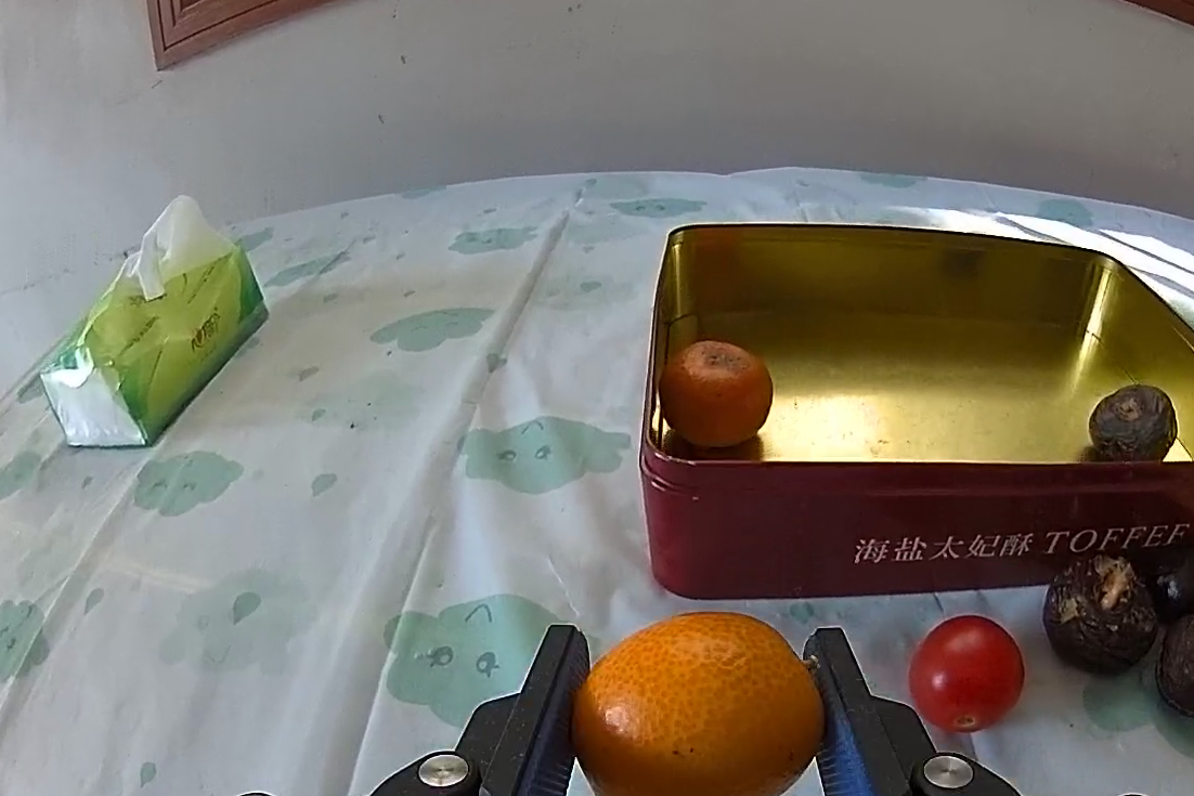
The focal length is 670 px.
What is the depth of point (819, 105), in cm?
58.9
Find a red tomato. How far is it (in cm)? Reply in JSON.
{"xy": [964, 670], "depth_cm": 14.9}
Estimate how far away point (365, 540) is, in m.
0.22
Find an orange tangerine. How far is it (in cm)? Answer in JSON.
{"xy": [698, 720], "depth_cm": 9.0}
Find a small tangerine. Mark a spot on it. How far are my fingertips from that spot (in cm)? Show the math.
Where the fingertips would meet: pixel (692, 644), depth: about 13.1 cm
Small tangerine: pixel (715, 392), depth: about 23.5 cm
Ahead = object depth - fingertip depth = 23.5 - 13.1 = 10.4 cm
Right of the fingertips: about 0.8 cm
Down from the fingertips: about -6.3 cm
Total distance = sqrt(ahead^2 + right^2 + down^2) = sqrt(10.4^2 + 0.8^2 + (-6.3)^2) = 12.2 cm
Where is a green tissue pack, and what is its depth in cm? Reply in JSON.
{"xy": [152, 339], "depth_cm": 26.2}
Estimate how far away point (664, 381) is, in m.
0.24
